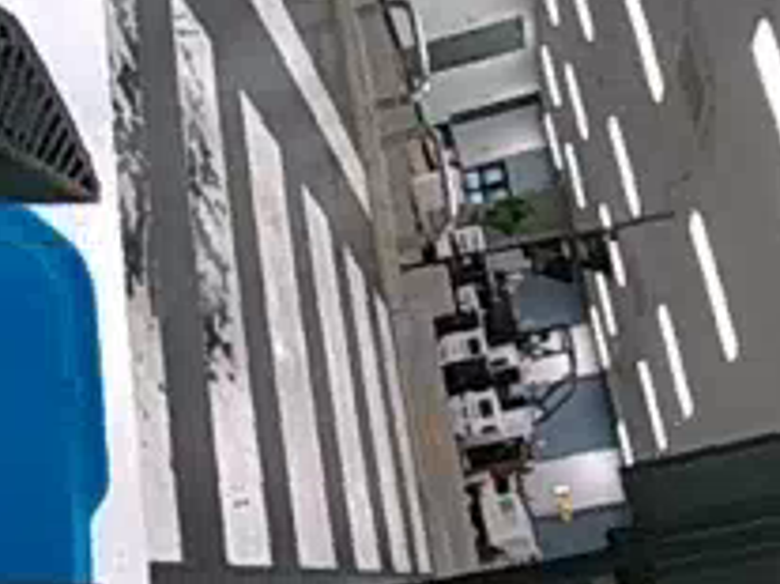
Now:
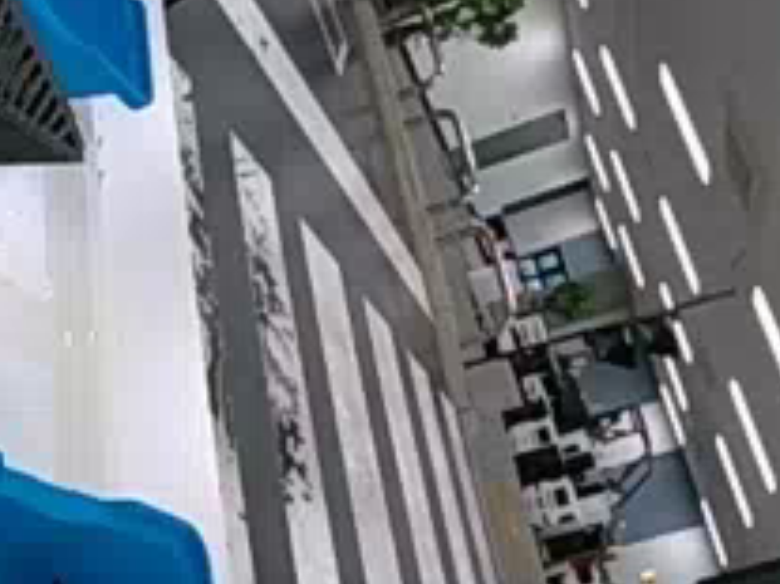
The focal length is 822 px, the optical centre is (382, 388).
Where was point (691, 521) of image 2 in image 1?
[607, 442]
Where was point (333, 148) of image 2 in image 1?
[282, 27]
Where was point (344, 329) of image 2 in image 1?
[280, 211]
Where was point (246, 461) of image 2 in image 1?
[169, 332]
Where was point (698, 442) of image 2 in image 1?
[622, 366]
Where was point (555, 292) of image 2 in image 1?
[497, 205]
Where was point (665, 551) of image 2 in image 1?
[579, 470]
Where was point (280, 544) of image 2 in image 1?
[201, 419]
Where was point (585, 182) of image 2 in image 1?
[537, 96]
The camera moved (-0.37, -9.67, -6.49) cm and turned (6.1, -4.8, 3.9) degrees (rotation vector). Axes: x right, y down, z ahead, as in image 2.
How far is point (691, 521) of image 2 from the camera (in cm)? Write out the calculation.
In image 1: (607, 442)
Lens distortion: small
Corrected for the turn = (607, 442) rotated by (-6.1, 4.8, -3.9) degrees = (693, 515)
Shift in y = 515 - 521 = -6 px, too small to triangulate
Estimated depth ≈ 927.9 cm
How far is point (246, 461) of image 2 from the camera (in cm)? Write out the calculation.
In image 1: (169, 332)
Lens distortion: small
Corrected for the turn = (169, 332) rotated by (-6.1, 4.8, -3.9) degrees = (241, 432)
Shift in y = 432 - 461 = -29 px
Pixels from centre = 432 - 388 = 44 px
Depth = (focal length * move down - pixels from centre * move ahead) / shift = (822 * (-9.67) - 44 * (-6.49)) / (-29) = (-7948.74 - (-285.56)) / (-29) = -7663.18 / (-29) = 264.2 cm
